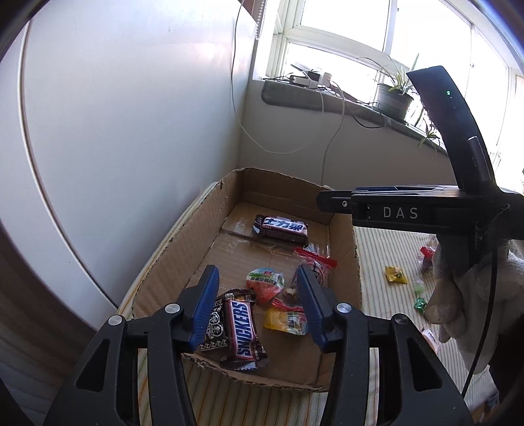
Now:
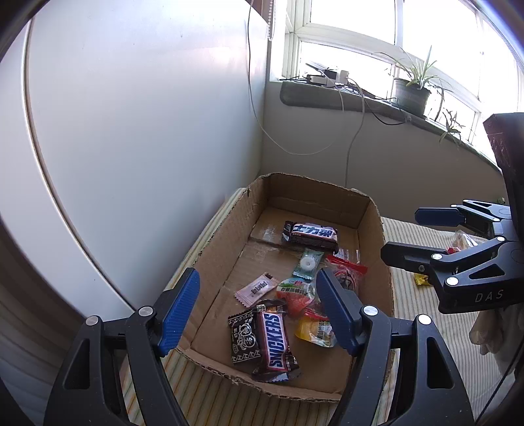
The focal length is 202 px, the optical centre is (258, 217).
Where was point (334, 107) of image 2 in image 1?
[314, 108]
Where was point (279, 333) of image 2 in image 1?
[247, 321]
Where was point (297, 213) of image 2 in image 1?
[268, 207]
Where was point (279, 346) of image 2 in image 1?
[246, 334]
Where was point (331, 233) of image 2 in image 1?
[302, 227]
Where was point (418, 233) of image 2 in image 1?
[391, 232]
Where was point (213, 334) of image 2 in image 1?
hidden
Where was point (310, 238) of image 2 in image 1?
[281, 231]
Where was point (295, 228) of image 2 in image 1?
[265, 221]
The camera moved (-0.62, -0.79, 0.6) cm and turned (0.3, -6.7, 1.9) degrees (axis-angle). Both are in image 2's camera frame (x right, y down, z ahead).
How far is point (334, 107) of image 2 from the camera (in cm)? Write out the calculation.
Match in image 1: (314, 108)
Lens distortion: too large to triangulate
Depth ≈ 51.7 cm
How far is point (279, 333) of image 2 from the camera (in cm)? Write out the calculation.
Match in image 1: (247, 321)
Lens distortion: too large to triangulate
Depth ≈ 15.3 cm
